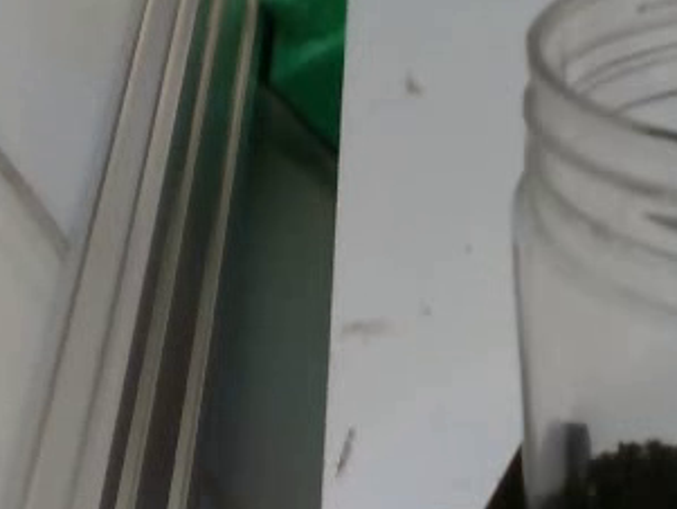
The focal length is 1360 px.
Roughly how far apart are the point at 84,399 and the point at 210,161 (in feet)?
0.591

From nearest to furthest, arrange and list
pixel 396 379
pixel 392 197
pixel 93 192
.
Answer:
pixel 396 379, pixel 392 197, pixel 93 192

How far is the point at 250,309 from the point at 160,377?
0.229 m

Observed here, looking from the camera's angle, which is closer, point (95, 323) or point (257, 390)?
point (95, 323)

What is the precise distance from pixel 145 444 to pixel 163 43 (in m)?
0.292

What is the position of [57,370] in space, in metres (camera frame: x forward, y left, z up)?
(0.655, 0.130, -0.054)

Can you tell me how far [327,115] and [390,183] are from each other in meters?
0.326

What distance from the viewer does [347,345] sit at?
515 mm

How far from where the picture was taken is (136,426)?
0.611 meters

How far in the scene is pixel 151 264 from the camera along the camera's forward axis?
67.1 centimetres

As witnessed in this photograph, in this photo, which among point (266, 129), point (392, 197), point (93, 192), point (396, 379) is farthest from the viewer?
point (266, 129)

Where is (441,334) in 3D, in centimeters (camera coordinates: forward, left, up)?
(48.4, -3.7, -2.9)

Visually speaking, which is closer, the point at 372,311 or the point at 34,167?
the point at 372,311

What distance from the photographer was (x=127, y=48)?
84.7 centimetres

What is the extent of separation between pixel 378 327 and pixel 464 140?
0.089m

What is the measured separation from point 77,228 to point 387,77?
212 mm

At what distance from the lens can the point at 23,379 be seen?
0.693 m

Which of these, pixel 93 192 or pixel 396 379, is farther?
pixel 93 192

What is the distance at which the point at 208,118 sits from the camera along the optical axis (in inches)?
30.38

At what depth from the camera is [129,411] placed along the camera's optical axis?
0.612 meters

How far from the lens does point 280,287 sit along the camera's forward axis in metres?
0.909

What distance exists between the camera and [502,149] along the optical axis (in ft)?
1.729

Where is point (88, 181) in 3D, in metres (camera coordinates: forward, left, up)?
(0.766, 0.135, 0.040)
